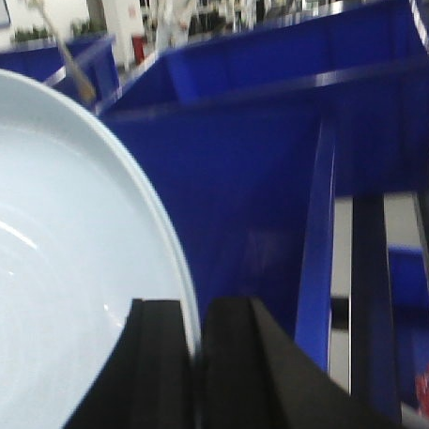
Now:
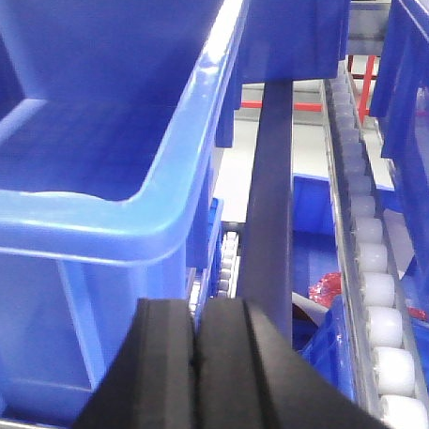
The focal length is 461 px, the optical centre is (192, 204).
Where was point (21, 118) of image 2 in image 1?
hidden
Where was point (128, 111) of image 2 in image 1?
[218, 232]
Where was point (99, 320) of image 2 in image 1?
out of view
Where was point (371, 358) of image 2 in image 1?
out of view
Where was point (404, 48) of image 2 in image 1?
out of view
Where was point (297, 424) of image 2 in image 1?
on the gripper
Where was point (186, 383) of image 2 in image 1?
on the gripper
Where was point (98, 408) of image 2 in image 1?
on the gripper
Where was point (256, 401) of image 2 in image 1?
on the gripper
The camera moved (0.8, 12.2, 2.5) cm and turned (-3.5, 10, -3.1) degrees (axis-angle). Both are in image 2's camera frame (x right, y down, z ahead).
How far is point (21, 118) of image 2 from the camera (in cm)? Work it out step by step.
In image 1: hidden, so can't triangulate
Depth by eye: about 59.1 cm
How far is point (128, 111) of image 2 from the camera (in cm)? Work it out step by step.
In image 1: (218, 232)
Lens distortion: small
Corrected for the turn = (218, 232) rotated by (3.5, -10, 3.1) degrees = (137, 203)
Disparity in y = 203 - 111 = 92 px
Pixels from centre = 203 - 204 = -1 px
Depth = (focal length * move down - pixels from centre * move ahead) / disparity = (461 * 12.2 - (-1) * 2.5) / 92 = (5624.2 - (-2.5)) / 92 = 5626.7 / 92 = 61.2 cm
